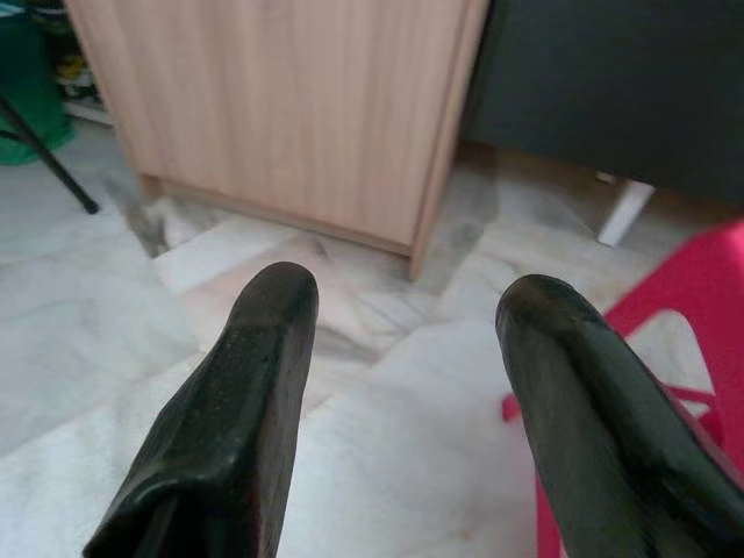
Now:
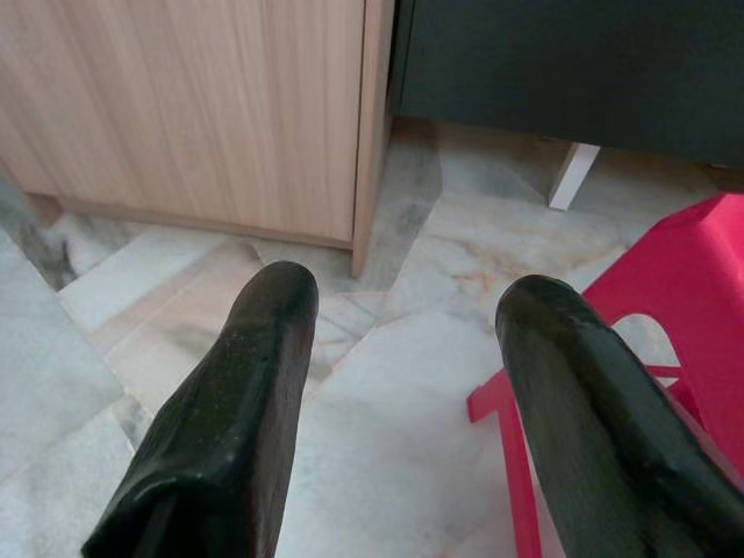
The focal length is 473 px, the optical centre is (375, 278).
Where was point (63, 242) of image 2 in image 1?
[160, 219]
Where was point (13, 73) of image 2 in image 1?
[158, 73]
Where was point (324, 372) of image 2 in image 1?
[374, 358]
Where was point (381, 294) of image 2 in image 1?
[432, 298]
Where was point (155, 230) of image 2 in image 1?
[238, 218]
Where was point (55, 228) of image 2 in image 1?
[154, 207]
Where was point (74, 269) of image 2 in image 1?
[168, 242]
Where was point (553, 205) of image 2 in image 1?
[601, 239]
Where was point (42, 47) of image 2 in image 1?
[187, 53]
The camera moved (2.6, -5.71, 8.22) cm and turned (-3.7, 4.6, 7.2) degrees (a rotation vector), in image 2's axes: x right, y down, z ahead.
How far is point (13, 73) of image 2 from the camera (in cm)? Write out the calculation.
Same point in image 1: (158, 73)
Lens distortion: small
Without the rotation = (158, 73) rotated by (3.7, -4.6, -7.2) degrees = (74, 59)
Parallax in x = 74 - 13 = 61 px
Pixels from centre = 74 - 375 = -301 px
Depth = (focal length · move right - pixels from centre · move ahead) / parallax = (473 · 2.6 - (-301) · 8.22) / 61 = (1229.8 - (-2474.22)) / 61 = 3704.02 / 61 = 60.7 cm
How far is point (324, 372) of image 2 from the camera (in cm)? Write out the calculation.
Same point in image 1: (374, 358)
Lens distortion: small
Without the rotation = (374, 358) rotated by (3.7, -4.6, -7.2) degrees = (344, 329)
Parallax in y = 329 - 372 = -43 px
Pixels from centre = 329 - 278 = 51 px
Depth = (focal length · move down - pixels from centre · move ahead) / parallax = (473 · (-5.71) - 51 · 8.22) / (-43) = (-2700.83 - 419.22) / (-43) = -3120.05 / (-43) = 72.6 cm
